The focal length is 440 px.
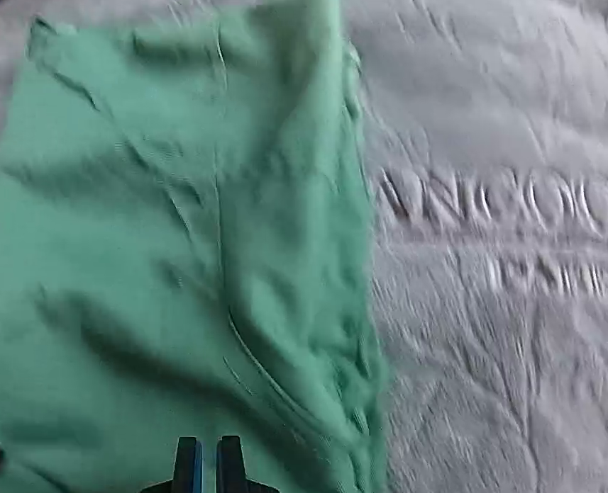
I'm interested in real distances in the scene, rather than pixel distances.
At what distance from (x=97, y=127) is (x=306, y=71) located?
0.394 feet

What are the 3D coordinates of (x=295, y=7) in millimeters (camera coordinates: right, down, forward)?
(2, -132, 216)

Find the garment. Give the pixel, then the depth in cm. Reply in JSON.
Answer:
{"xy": [174, 253], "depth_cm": 18.7}

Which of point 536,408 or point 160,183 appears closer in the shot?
point 536,408

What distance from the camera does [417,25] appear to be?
22.3 centimetres

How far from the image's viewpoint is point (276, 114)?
200mm

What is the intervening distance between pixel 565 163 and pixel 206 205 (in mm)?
174

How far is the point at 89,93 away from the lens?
0.241 m

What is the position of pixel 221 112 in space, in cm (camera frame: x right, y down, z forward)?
(-3.9, -6.9, 21.3)

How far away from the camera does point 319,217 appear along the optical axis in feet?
0.564

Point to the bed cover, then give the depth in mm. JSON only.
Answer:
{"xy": [572, 424], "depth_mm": 143}

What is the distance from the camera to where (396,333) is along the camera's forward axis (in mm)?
182

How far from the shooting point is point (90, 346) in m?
0.187

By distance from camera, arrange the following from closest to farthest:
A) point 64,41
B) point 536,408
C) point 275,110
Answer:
point 536,408 → point 275,110 → point 64,41

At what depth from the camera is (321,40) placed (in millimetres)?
202

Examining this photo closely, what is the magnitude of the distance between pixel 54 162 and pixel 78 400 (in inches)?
5.48

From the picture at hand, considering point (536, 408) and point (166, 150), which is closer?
point (536, 408)

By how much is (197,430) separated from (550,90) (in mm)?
243

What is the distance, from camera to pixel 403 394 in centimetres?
17.1
